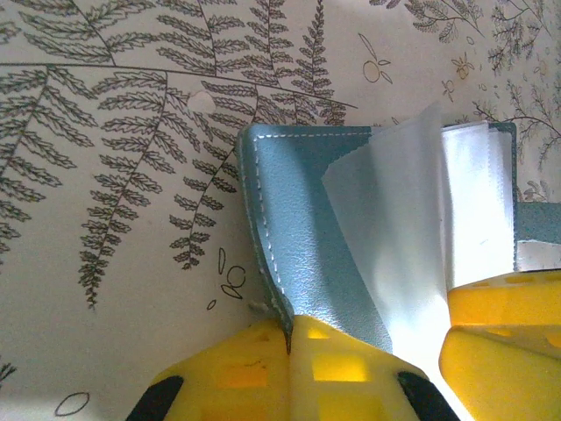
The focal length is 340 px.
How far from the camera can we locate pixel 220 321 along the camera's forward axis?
0.092m

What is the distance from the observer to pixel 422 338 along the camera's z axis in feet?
0.433

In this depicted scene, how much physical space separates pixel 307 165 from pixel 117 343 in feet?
0.216

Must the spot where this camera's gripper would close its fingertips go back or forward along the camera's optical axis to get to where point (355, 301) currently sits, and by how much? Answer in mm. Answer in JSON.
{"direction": "forward", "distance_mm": 18}

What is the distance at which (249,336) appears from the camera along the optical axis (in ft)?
0.264

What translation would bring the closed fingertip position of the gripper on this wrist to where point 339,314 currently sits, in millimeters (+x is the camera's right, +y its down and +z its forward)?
(16, -2, 13)

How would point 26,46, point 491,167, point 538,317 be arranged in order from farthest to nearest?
1. point 491,167
2. point 538,317
3. point 26,46

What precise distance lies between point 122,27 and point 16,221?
0.158ft

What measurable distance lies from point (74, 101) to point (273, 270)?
6.1cm

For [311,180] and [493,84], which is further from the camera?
[493,84]

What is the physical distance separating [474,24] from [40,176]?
19.1 cm

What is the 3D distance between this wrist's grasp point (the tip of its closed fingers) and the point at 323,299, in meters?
0.016

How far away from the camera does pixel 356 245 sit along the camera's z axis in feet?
0.367

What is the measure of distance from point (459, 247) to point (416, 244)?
32 millimetres

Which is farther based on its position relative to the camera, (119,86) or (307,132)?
(307,132)

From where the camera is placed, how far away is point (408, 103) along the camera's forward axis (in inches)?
5.34

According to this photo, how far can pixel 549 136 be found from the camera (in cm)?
21.6

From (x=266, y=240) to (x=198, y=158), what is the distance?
0.028 metres

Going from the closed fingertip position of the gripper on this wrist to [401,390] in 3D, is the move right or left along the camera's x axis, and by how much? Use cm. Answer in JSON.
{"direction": "right", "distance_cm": 1.8}

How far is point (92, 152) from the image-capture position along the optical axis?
0.244 feet

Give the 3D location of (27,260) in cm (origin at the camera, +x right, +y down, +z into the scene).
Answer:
(-5.2, 1.0, 6.8)

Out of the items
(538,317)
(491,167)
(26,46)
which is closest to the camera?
(26,46)

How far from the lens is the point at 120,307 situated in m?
0.078

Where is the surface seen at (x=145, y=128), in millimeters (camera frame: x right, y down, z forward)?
(-33, -20, 81)

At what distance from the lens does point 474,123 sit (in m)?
0.157

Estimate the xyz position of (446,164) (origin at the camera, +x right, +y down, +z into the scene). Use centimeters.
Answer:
(6.9, -2.0, 14.3)
